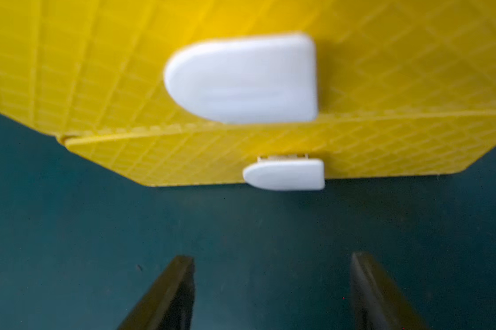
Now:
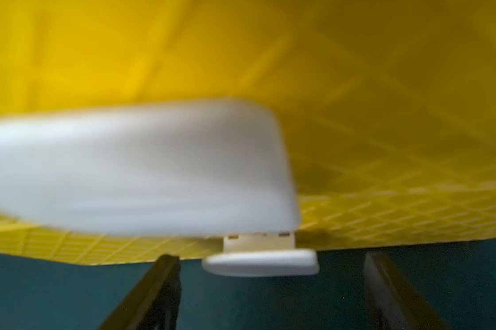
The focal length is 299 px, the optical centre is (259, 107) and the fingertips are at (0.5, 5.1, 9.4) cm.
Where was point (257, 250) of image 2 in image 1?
[283, 160]
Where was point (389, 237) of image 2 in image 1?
[377, 165]
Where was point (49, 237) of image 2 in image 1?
[139, 149]
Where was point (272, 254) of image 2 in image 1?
[293, 163]
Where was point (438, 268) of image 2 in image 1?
[418, 205]
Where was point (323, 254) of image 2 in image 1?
[327, 179]
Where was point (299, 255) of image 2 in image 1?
[311, 165]
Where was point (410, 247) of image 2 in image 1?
[394, 179]
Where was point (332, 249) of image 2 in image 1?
[334, 177]
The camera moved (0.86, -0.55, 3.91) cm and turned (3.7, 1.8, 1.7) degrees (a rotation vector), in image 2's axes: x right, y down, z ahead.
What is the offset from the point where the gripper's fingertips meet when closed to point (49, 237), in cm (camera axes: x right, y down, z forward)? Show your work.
Match in image 1: (139, 149)
Lens distortion: small
Corrected for the turn = (139, 149) rotated by (-3.7, -1.8, -1.7) degrees = (128, 173)
Shift in x = 128 - 49 = 79 px
Pixels from centre = 128 - 259 = -131 px
Depth = (focal length * move right - pixels from centre * move ahead) / shift = (299 * 0.86 - (-131) * 3.91) / 79 = (257.14 - (-512.21)) / 79 = 769.35 / 79 = 9.7 cm
Right of the camera: about -6.9 cm
Down from the camera: about 4.0 cm
From the fingertips = (right, down, depth) - fingertips = (-6.9, 4.0, 9.7) - (0.5, 5.1, 9.4) = (-7.4, -1.1, 0.3) cm
Between the fingers? no
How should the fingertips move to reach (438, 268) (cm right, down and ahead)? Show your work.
Match in image 1: (418, 205)
Lens distortion: small
Corrected for the turn = (418, 205) rotated by (-3.7, -1.8, -1.7) degrees = (413, 220)
Shift in y = 220 - 268 = -48 px
Pixels from centre = 220 - 107 = 113 px
Depth = (focal length * move down - pixels from centre * move ahead) / shift = (299 * (-0.55) - 113 * 3.91) / (-48) = (-164.45 - 441.83) / (-48) = -606.28 / (-48) = 12.6 cm
Right of the camera: about 7.6 cm
Down from the camera: about 6.3 cm
From the fingertips = (right, down, depth) - fingertips = (7.6, 6.3, 12.6) - (0.5, 5.1, 9.4) = (7.1, 1.2, 3.2) cm
Between the fingers? no
